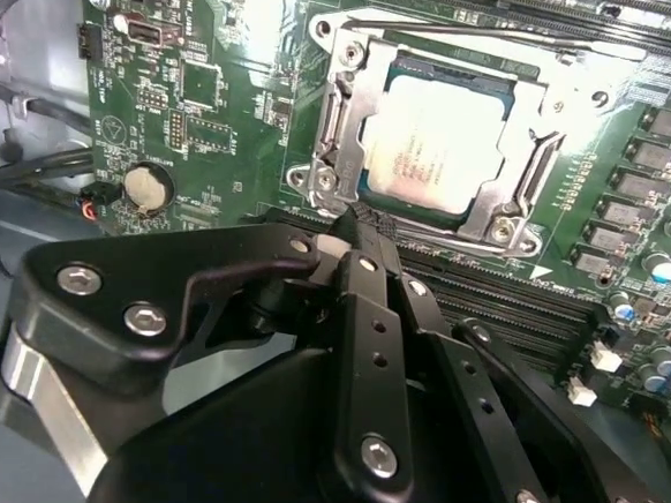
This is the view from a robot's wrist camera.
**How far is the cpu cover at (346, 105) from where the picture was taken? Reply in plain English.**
The scene depth at the cpu cover at (346, 105) is 16.2cm.

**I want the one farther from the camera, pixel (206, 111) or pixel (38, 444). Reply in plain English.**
Looking at pixel (206, 111) and pixel (38, 444), the one further back is pixel (206, 111).

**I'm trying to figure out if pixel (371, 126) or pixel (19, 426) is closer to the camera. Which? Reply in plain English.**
Out of pixel (371, 126) and pixel (19, 426), closest to the camera is pixel (19, 426).

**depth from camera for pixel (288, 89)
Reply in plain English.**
The depth of pixel (288, 89) is 17.1cm.

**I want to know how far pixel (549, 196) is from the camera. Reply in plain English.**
The range from the camera to pixel (549, 196) is 16.6cm.

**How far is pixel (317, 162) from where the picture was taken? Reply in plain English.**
The scene depth at pixel (317, 162) is 17.6cm.

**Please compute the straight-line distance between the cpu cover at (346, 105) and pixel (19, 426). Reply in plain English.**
The distance separating the cpu cover at (346, 105) and pixel (19, 426) is roughly 13.2cm.

